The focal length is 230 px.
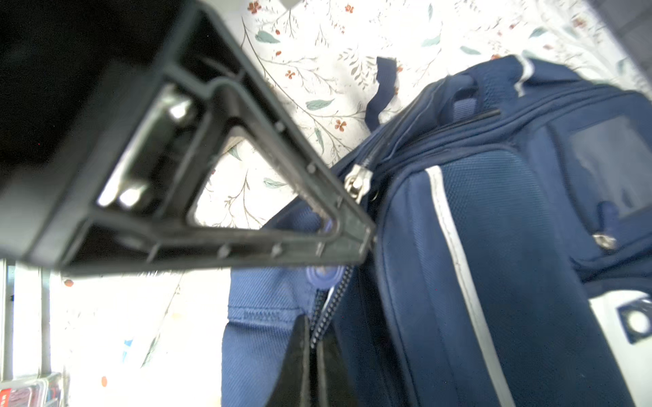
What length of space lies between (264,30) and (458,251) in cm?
31.8

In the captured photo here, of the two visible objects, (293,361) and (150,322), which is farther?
(150,322)

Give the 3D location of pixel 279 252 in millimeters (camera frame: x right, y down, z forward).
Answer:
(-11, 16, 70)

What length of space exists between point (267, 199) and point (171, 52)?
7.47 inches

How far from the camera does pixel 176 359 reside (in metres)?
0.199

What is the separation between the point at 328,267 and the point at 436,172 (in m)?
0.087

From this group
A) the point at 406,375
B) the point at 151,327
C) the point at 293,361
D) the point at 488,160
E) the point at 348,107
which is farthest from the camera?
the point at 348,107

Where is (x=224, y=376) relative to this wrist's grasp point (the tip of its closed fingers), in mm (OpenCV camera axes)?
(-42, 30, 15)

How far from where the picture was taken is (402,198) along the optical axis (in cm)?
12.4

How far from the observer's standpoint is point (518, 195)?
0.140 metres

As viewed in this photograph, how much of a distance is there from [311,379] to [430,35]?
37.7 centimetres

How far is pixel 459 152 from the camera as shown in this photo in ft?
0.451

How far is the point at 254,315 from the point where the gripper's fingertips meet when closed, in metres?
0.033

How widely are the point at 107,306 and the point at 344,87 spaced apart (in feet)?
1.048

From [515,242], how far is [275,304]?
0.141 metres

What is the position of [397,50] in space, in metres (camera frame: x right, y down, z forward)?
(0.107, -0.178, 0.294)

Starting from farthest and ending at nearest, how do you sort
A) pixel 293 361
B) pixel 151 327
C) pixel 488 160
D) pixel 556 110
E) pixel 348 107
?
1. pixel 348 107
2. pixel 151 327
3. pixel 556 110
4. pixel 488 160
5. pixel 293 361

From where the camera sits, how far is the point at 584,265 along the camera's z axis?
16.2 centimetres

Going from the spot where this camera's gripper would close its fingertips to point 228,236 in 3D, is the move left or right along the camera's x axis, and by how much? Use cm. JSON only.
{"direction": "left", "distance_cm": 2.3}

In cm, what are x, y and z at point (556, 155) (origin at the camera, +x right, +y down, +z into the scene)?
(18.2, -3.0, 17.1)

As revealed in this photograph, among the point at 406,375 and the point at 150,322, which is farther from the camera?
the point at 150,322

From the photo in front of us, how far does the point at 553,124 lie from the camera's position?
6.84 inches

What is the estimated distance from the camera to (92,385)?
191 mm

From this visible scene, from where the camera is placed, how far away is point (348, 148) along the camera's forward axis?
256mm

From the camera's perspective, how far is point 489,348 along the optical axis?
0.123 m

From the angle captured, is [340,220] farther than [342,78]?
No

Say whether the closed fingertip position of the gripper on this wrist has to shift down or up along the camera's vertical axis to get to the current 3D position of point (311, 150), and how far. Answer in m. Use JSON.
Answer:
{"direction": "up", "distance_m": 0.065}
